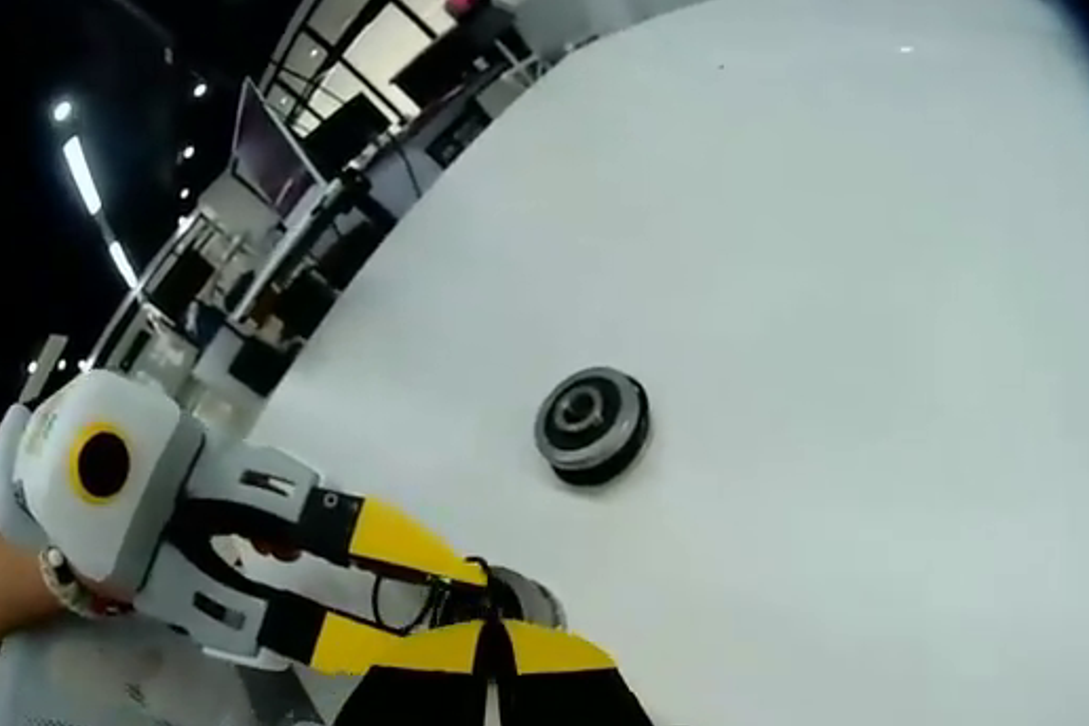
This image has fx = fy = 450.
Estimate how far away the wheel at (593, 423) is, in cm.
16.2
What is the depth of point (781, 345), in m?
0.140
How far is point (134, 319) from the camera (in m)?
3.689
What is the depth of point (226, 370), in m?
3.103
